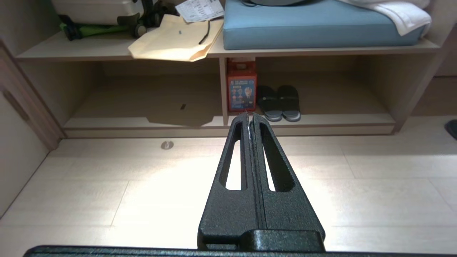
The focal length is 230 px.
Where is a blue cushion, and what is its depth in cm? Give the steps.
Position in the image: (321, 23)
Edge pixels: (224, 24), (394, 24)
Size in pixels = 394 - 224 = 170 px
True size ~ 59.6 cm
Distance from the camera = focal length * true size / size in pixels = 230 * 59.6 / 170 = 80.6 cm
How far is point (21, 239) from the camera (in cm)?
79.3
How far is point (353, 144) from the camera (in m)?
1.071
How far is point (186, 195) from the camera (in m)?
0.898
